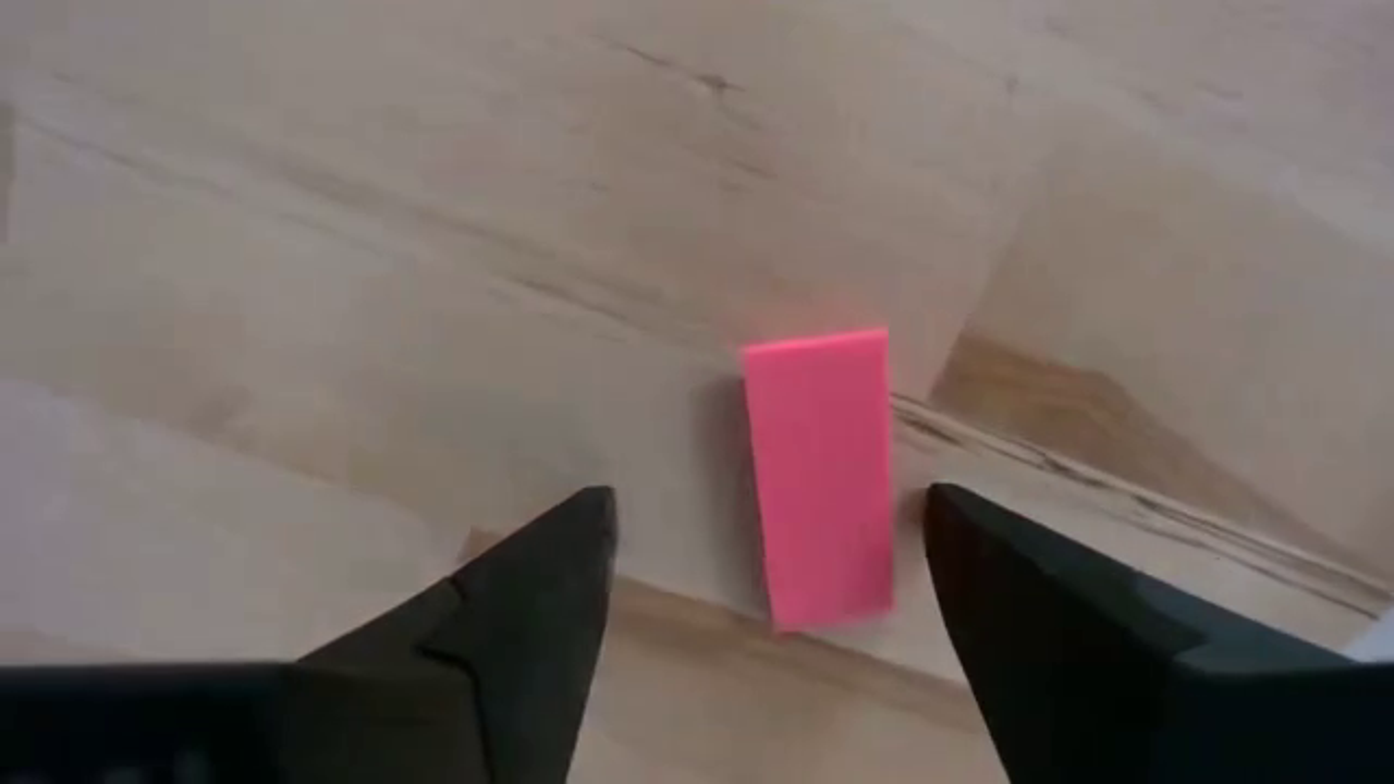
### How broad is the small pink-red eraser block?
1.9 cm

### how far away is the small pink-red eraser block from the camera in this shot
9.6 cm

